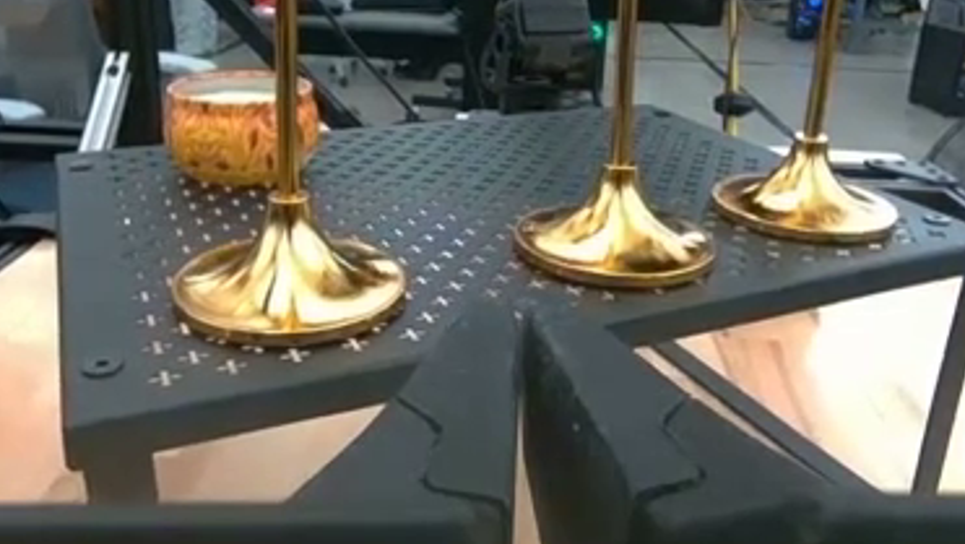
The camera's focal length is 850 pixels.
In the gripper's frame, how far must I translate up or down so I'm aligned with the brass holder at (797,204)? 6.0 cm down
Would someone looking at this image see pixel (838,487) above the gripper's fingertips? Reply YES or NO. NO
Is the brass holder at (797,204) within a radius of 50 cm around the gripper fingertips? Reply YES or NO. YES
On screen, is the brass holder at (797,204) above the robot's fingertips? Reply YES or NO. YES
